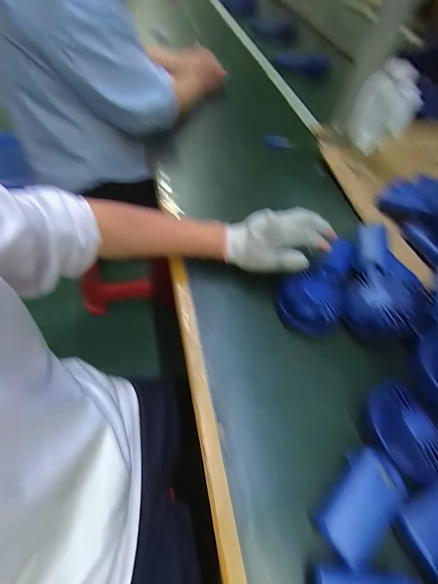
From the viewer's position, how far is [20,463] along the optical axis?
0.743ft

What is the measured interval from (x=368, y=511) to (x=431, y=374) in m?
0.146

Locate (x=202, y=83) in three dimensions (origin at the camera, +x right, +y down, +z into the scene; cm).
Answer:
(-4.4, -55.6, 73.2)

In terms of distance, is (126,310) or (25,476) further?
(126,310)

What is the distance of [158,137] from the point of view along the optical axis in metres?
0.674

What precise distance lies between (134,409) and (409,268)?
46.9 centimetres

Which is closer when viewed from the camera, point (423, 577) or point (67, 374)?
point (423, 577)

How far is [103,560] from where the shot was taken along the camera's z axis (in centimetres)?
31.5

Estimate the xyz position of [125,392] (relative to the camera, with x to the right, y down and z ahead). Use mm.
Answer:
(-153, 165, 448)

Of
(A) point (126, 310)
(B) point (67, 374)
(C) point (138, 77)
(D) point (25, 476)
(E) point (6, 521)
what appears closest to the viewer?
(E) point (6, 521)

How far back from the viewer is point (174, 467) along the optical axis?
1.575ft

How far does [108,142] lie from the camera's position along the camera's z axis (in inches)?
26.13

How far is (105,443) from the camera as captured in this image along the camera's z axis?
1.127 ft

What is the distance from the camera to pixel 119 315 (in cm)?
100.6

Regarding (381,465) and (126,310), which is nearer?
(381,465)

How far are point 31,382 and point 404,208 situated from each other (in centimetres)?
58.7

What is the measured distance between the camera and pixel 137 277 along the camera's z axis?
106.6 cm

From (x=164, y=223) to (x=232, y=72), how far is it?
1.926ft

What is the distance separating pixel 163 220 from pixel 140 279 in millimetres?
713

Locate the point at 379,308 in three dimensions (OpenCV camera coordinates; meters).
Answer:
(0.203, 0.021, 0.348)

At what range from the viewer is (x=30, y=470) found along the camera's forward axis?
0.234 metres

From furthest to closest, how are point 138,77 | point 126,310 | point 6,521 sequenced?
point 126,310 → point 138,77 → point 6,521

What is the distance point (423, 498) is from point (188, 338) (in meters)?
0.287
